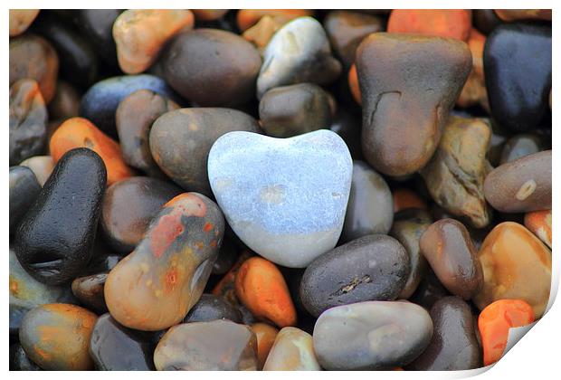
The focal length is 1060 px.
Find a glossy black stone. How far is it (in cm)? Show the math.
Location: (62, 219)
Edges: (39, 280), (90, 150)
Size in pixels = sqrt((90 - 39)^2 + (280 - 150)^2) = 140 px
Real size ≈ 3.8 cm
Distance from the camera = focal length * real size / size in pixels = 1060 * 3.8 / 140 = 28.8 cm
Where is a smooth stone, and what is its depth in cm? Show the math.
Location: (282, 193)
Edges: (210, 151), (342, 225)
Size in pixels = sqrt((342 - 210)^2 + (225 - 151)^2) = 151 px
Real size ≈ 4.1 cm
Distance from the camera = focal length * real size / size in pixels = 1060 * 4.1 / 151 = 28.8 cm
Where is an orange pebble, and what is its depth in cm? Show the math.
Location: (92, 142)
Edges: (57, 128), (132, 172)
Size in pixels = sqrt((132 - 57)^2 + (172 - 128)^2) = 87 px
Real size ≈ 2.5 cm
Distance from the camera = focal length * real size / size in pixels = 1060 * 2.5 / 87 = 30.5 cm
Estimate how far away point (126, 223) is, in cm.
29.5
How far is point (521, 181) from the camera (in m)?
0.29
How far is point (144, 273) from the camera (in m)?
0.28
